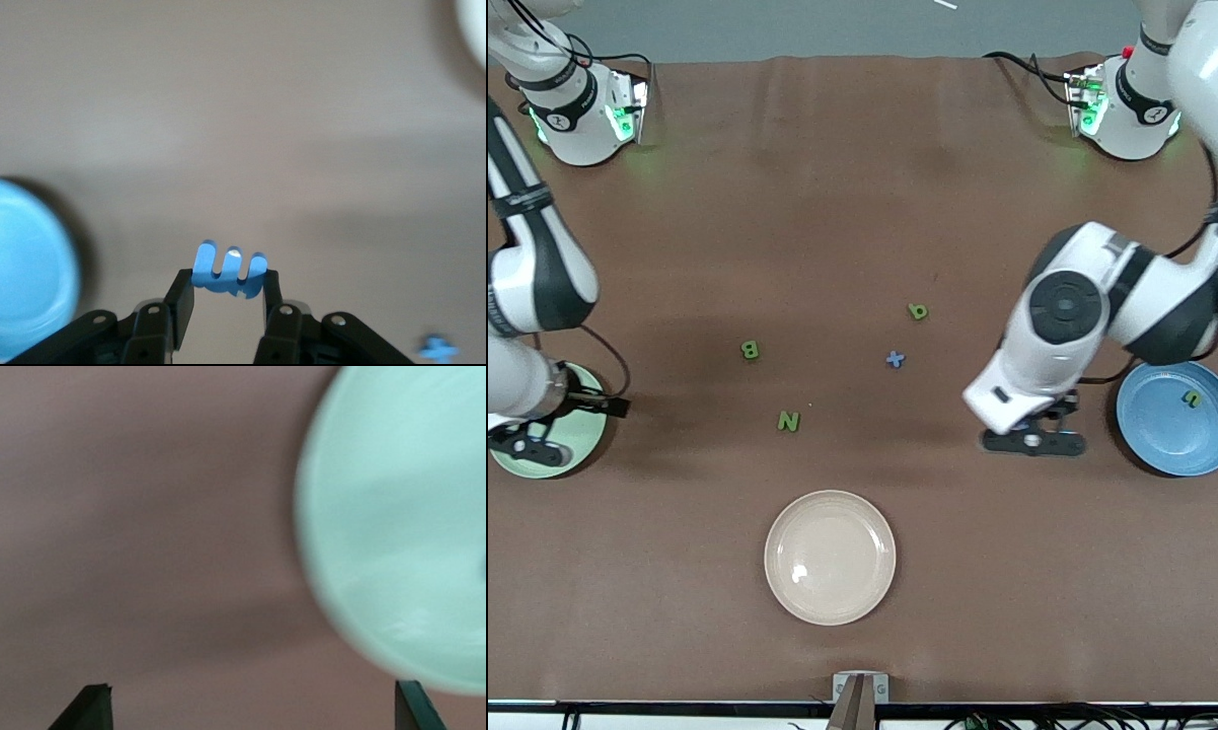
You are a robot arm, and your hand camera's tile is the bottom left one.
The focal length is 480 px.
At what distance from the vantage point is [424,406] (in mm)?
205

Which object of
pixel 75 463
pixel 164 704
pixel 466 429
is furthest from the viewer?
pixel 164 704

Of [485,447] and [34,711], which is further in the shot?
[34,711]

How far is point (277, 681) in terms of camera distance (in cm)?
26.4

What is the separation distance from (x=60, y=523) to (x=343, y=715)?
0.595 ft

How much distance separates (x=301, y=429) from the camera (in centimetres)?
21.5

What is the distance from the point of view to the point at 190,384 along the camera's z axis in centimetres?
21.1

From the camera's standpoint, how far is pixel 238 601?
0.248 m

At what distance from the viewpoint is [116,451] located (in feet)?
0.736

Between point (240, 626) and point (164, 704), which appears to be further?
point (164, 704)

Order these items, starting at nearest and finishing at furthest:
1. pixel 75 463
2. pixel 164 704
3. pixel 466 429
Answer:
pixel 466 429
pixel 75 463
pixel 164 704

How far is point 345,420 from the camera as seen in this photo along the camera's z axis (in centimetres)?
19.8

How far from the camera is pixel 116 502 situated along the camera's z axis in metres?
0.233

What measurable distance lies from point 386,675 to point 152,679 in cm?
12.7

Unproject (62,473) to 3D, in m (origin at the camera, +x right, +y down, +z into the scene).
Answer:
(-0.083, -0.035, 0.230)

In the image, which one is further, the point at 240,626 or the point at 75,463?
the point at 240,626

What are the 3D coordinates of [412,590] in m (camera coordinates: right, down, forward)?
(0.083, 0.021, 0.232)

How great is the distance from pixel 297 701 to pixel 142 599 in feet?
0.334

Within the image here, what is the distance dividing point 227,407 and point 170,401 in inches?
0.99

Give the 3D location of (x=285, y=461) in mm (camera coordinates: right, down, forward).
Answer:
(20, -40, 220)

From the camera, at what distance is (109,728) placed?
15.6cm

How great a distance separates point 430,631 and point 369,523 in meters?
0.064

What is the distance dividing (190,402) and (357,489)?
0.279ft
